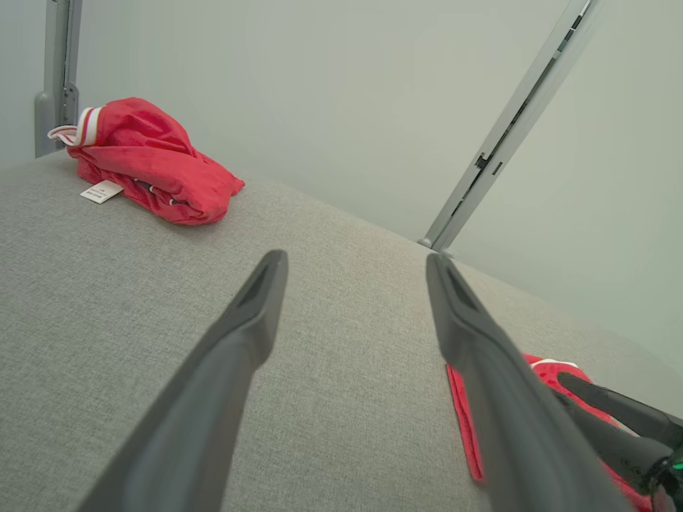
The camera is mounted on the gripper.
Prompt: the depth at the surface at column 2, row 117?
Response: Looks like 62.8 cm.

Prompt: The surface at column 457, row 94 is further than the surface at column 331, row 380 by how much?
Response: That's about 47.3 cm.

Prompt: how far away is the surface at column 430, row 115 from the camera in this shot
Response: It's 78.0 cm away.

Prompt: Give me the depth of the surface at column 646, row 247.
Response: Roughly 86.0 cm from the viewpoint.

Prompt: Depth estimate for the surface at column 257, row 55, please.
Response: 75.5 cm.

